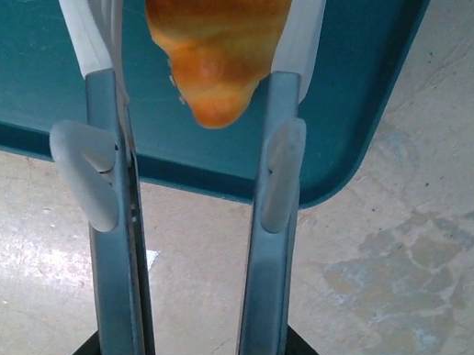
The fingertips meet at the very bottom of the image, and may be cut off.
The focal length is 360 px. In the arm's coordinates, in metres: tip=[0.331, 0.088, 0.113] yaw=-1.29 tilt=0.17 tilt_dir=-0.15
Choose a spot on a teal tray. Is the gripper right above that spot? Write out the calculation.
Teal tray: at (5, 74)
Where the gripper would land: (180, 215)
Offset right in the image: about -0.078 m
Offset up in the image: about 0.073 m
Image right, in the arm's axes = (cos(yaw), sin(yaw)) = (cos(-1.29), sin(-1.29)) = (0.277, -0.961)
Image up, in the arm's axes = (-sin(yaw), cos(yaw)) = (0.961, 0.277)
Move = offset right * image right + offset up * image up = -0.078 * (0.277, -0.961) + 0.073 * (0.961, 0.277) = (0.049, 0.095) m
New position = tip + move = (0.331, 0.088) + (0.049, 0.095) = (0.380, 0.183) m
Distance to move = sqrt(0.049^2 + 0.095^2) = 0.107 m
Lined up (within 0.02 m)? 0.107 >= 0.02, so no
